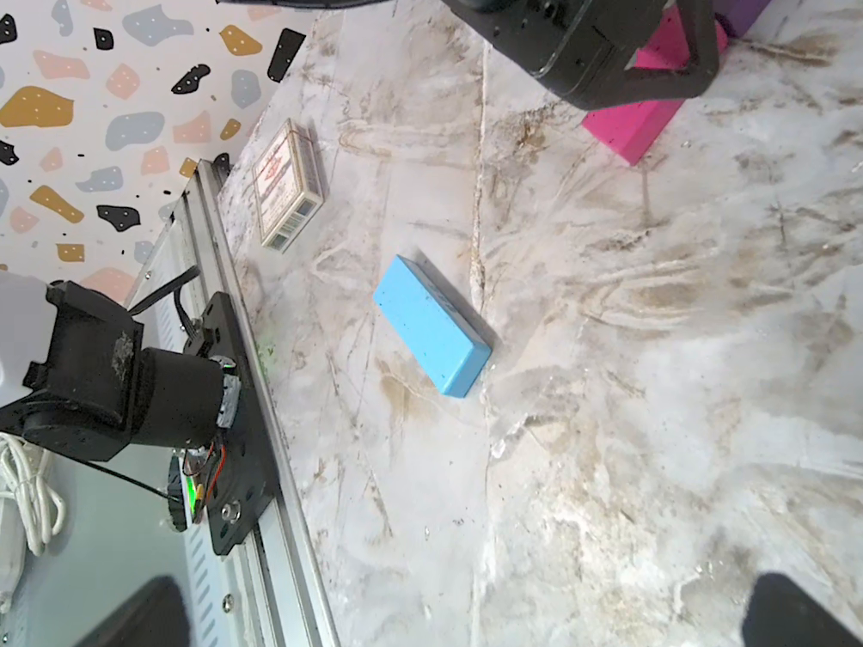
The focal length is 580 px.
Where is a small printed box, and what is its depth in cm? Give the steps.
Position in the image: (289, 170)
Opposite edges: (282, 126), (294, 238)
Span in the image = sqrt((294 - 282)^2 + (238 - 126)^2) = 113 px
Actual span ≈ 9.2 cm
Distance from the camera = focal length * actual span / span in the image = 580 * 9.2 / 113 = 47.2 cm
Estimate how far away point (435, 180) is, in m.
0.347
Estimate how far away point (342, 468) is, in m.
0.333
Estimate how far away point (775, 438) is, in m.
0.188
